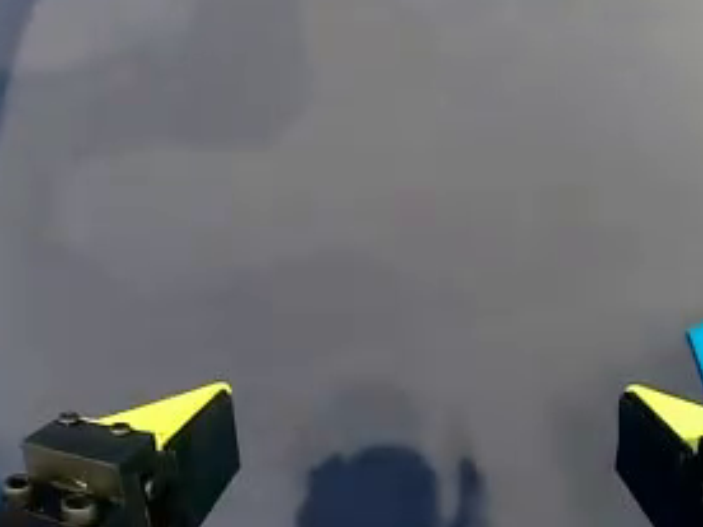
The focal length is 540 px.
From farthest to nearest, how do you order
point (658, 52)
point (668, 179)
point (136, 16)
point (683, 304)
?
point (136, 16)
point (658, 52)
point (668, 179)
point (683, 304)

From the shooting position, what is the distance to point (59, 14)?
0.51m

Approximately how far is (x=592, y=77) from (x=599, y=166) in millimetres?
98

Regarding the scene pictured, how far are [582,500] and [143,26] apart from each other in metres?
0.59

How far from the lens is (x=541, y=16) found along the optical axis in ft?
1.56

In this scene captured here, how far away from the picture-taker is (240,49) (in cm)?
47.7

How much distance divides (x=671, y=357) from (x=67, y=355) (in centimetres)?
50.1

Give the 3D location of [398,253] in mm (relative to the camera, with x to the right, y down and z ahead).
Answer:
(37, -8, 417)

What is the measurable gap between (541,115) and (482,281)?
16.5 centimetres

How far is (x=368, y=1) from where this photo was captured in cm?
48.8

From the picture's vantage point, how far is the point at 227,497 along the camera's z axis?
372mm

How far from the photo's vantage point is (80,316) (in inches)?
16.26

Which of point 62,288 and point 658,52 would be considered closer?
point 62,288

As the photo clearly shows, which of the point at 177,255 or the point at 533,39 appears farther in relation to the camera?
the point at 533,39

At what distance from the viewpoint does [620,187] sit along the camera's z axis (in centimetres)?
42.4

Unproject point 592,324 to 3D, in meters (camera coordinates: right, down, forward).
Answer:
(0.189, 0.052, 0.394)

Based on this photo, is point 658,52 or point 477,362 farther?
point 658,52

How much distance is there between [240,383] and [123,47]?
0.35 meters

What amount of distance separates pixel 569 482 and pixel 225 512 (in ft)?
0.85

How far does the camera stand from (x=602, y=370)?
1.260 feet

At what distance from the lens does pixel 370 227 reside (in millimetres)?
424

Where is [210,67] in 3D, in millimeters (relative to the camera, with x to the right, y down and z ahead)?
(-139, -181, 473)

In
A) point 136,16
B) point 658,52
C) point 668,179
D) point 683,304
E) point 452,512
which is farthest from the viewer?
point 136,16
